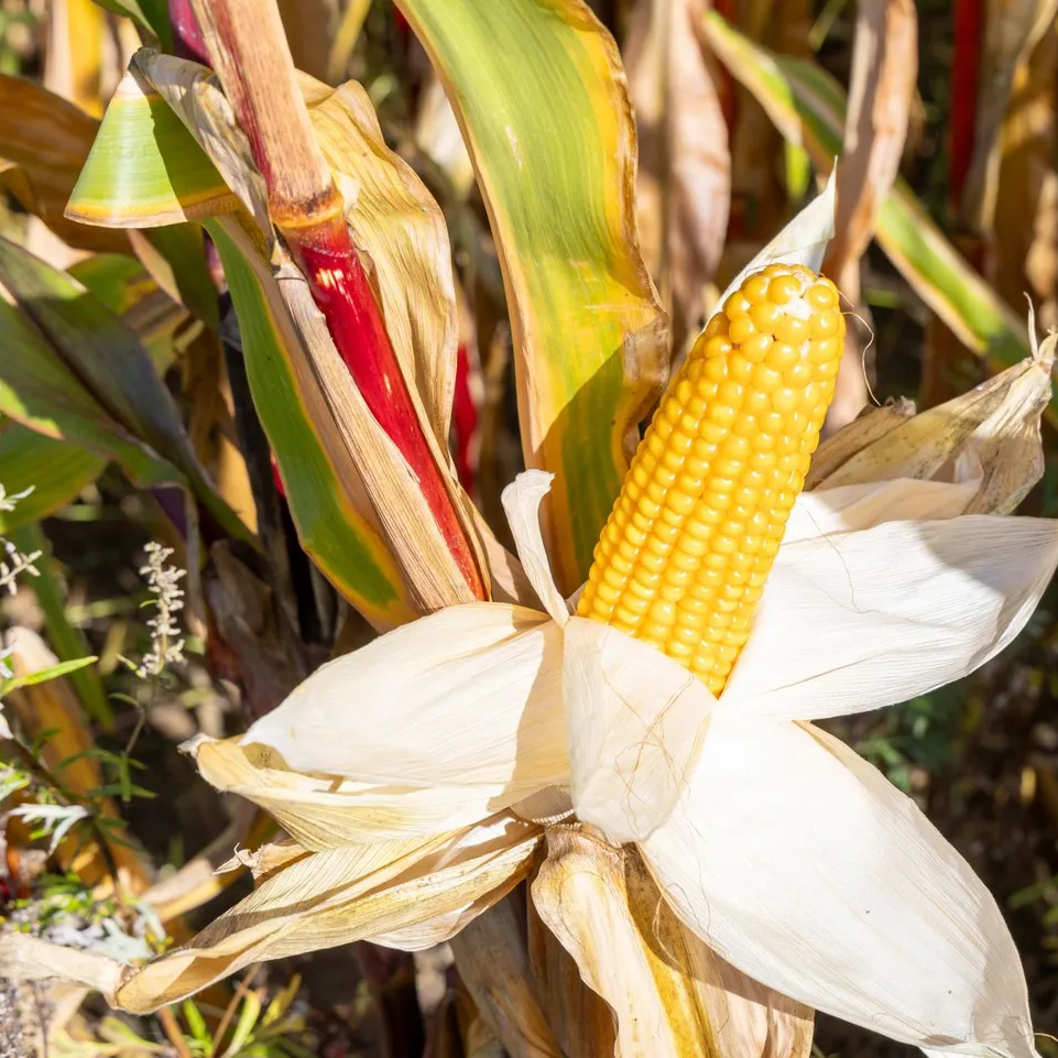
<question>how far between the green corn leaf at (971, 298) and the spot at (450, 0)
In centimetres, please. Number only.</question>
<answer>37.4</answer>
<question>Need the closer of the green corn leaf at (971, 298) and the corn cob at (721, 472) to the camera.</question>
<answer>corn cob</answer>
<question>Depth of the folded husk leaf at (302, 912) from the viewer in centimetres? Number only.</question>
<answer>56.7</answer>
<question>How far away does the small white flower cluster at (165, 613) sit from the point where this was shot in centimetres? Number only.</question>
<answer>63.2</answer>
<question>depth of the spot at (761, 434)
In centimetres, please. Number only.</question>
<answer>54.6</answer>
